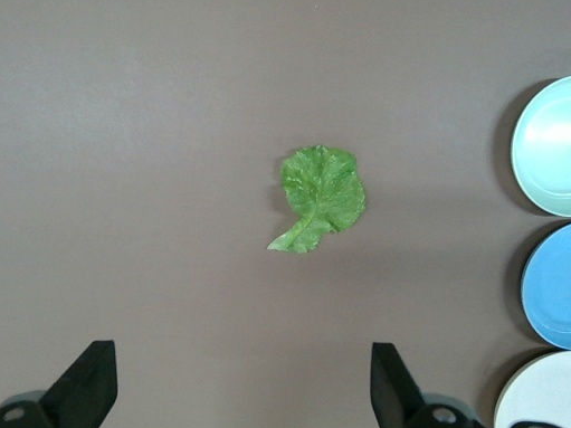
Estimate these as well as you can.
proximity winner the surface at (x=129, y=8) vs the surface at (x=500, y=240) ... the surface at (x=129, y=8)
proximity winner the surface at (x=515, y=244) vs the surface at (x=162, y=6) ... the surface at (x=162, y=6)
estimated 3D distance, the surface at (x=369, y=123) to the surface at (x=515, y=244) ... 29 centimetres
